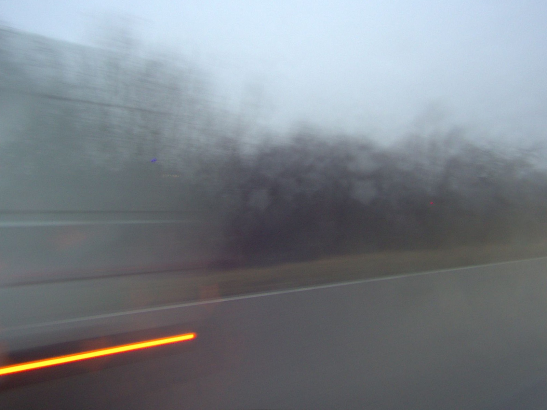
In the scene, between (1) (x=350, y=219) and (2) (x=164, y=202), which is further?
(1) (x=350, y=219)

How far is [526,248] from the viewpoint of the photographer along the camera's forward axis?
13114mm

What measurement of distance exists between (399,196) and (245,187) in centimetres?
1539

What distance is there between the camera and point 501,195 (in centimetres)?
2078

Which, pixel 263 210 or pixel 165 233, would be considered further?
pixel 263 210

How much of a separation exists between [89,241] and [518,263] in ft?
37.3

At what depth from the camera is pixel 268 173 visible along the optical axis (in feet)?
8.51

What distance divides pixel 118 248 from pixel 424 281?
658 centimetres

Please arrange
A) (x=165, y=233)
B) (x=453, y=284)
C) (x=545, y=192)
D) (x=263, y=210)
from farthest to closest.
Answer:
(x=545, y=192)
(x=453, y=284)
(x=263, y=210)
(x=165, y=233)

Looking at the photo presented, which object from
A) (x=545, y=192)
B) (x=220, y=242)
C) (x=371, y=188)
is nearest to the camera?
(x=220, y=242)

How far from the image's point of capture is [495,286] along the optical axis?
6669 mm

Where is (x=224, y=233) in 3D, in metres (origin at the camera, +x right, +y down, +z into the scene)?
(-0.35, 0.19, 2.35)

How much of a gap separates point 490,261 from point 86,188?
1116 centimetres

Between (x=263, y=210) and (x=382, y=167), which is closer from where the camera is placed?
(x=263, y=210)

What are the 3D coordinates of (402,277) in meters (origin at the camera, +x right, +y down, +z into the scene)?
(2.81, 1.53, 7.43)

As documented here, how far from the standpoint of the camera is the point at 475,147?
69.0ft

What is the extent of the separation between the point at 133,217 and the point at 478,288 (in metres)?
6.41

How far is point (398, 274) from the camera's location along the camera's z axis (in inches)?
299

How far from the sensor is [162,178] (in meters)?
2.14

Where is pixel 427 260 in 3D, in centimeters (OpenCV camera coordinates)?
(437, 151, 969)

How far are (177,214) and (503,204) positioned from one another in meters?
22.5

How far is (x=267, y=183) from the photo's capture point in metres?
2.58

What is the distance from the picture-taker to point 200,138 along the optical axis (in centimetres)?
231
